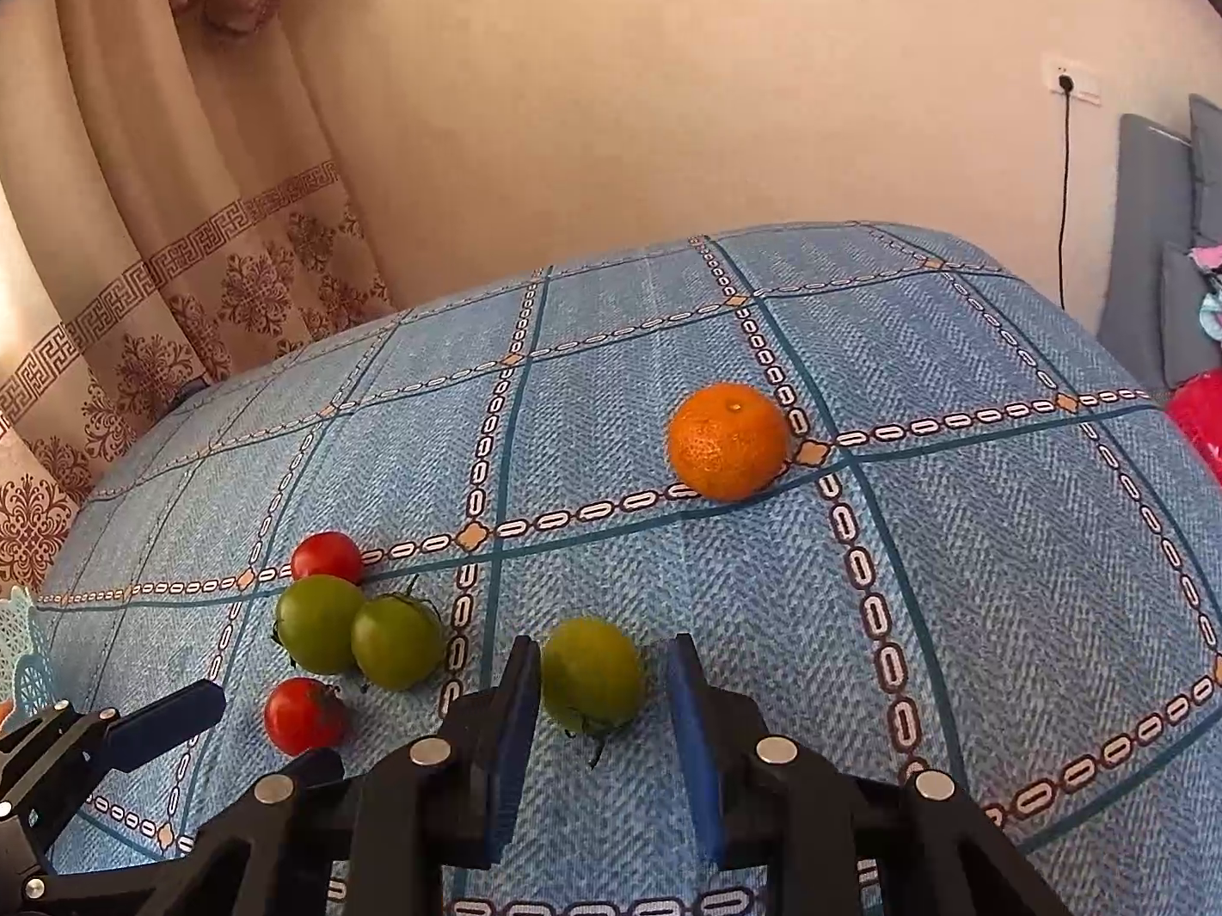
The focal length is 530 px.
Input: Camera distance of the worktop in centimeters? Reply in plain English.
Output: The worktop sits 11.8 centimetres from the camera.
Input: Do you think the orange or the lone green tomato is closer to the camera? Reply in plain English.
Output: The nearer to the camera, of the orange and the lone green tomato, is the lone green tomato.
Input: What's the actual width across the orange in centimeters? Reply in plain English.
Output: The width of the orange is 4.0 centimetres.
